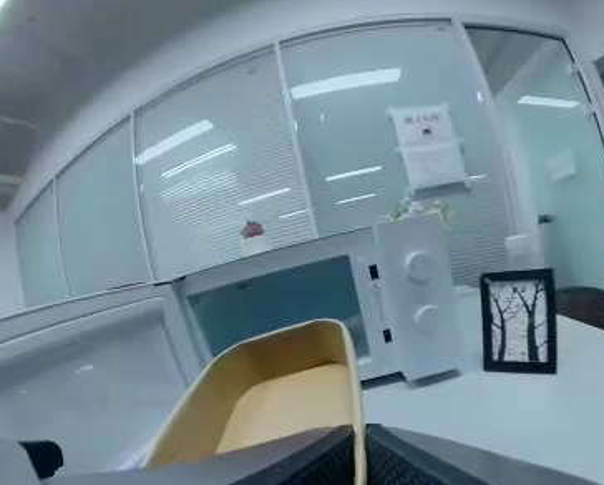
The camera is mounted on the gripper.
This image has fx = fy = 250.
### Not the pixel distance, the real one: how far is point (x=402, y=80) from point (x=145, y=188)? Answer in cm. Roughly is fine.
166 cm

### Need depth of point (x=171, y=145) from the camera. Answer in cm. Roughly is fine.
158 cm

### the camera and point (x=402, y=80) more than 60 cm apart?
yes

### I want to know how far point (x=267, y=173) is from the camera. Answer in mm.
1398 mm

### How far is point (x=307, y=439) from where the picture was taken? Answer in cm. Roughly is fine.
8 cm

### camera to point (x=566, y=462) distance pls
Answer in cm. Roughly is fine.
8 cm

